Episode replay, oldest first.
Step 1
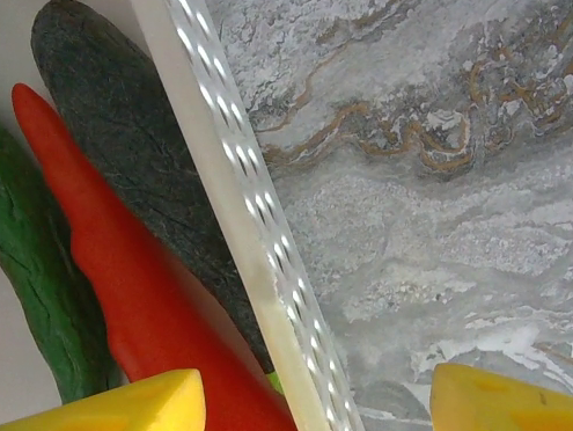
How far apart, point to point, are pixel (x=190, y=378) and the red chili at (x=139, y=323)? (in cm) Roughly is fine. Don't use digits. seven centimetres
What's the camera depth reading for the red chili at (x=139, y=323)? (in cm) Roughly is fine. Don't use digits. fifteen centimetres
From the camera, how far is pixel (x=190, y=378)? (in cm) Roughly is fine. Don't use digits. nine centimetres
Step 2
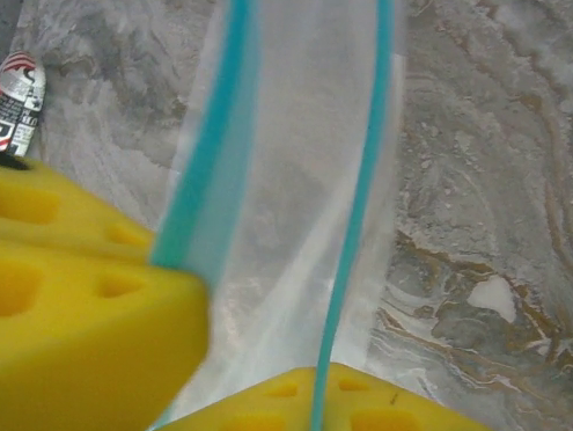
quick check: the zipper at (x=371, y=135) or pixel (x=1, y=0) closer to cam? the zipper at (x=371, y=135)
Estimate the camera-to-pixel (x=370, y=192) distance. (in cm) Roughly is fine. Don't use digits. twenty-four centimetres
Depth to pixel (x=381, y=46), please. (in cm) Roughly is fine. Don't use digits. twenty-five centimetres
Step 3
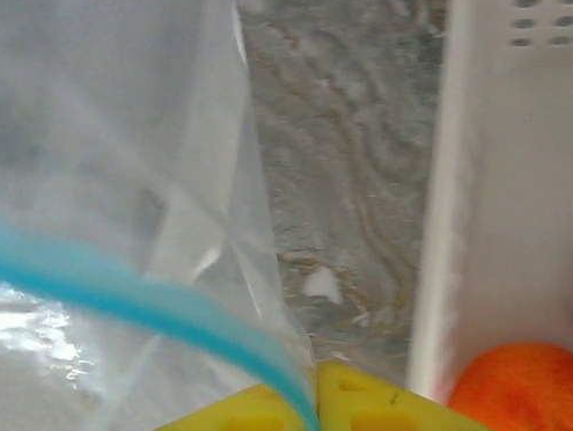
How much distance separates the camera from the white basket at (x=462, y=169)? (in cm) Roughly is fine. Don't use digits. fifteen centimetres
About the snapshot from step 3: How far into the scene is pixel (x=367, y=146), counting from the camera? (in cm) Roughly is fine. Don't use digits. twenty-four centimetres
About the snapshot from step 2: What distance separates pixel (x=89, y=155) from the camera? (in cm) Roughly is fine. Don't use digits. thirty-nine centimetres
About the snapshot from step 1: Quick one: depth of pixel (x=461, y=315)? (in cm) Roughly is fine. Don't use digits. sixteen centimetres
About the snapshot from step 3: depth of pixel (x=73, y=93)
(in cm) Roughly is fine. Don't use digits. thirty-three centimetres
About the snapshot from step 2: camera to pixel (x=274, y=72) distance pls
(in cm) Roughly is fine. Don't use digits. thirty centimetres
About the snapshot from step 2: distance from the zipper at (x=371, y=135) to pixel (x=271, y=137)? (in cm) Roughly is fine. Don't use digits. eight centimetres
